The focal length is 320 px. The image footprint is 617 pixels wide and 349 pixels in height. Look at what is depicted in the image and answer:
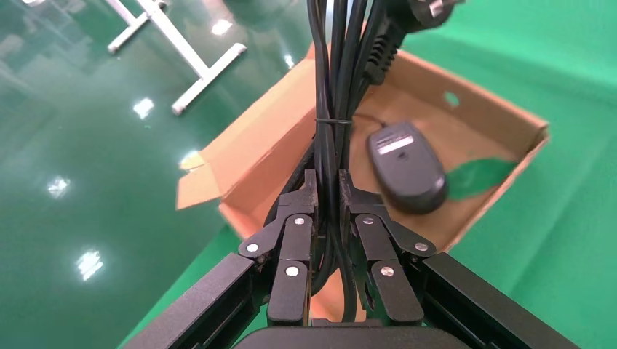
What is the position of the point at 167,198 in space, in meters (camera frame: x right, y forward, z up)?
(-0.654, 1.458, -0.091)

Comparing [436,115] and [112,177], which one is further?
[112,177]

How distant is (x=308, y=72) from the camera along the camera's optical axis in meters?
0.484

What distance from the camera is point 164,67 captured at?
75.17 inches

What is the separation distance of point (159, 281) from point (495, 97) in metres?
1.355

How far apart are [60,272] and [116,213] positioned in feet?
1.115

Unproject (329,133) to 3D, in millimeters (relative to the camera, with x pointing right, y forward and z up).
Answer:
(10, 155, 22)

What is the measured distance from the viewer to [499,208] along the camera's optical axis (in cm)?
28.4

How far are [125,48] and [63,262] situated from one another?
1.446 metres

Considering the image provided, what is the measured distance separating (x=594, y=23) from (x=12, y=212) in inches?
90.68

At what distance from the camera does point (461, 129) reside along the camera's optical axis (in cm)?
32.5

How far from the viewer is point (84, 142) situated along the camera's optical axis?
1.780m

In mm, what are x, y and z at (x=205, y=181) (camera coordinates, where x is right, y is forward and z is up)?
(-128, 390, -4)

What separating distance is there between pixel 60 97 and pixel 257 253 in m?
2.580

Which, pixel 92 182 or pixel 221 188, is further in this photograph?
pixel 92 182

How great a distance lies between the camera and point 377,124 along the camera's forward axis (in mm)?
359

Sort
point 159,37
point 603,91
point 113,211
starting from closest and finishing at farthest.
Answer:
point 603,91 < point 113,211 < point 159,37

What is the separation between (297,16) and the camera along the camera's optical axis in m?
1.769

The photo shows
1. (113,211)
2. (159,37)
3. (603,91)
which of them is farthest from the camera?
(159,37)

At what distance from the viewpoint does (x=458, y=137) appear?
0.323 metres

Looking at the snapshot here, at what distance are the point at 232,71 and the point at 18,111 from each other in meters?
1.580

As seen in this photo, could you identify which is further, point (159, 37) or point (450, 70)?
point (159, 37)

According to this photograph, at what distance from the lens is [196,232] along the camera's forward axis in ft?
4.381
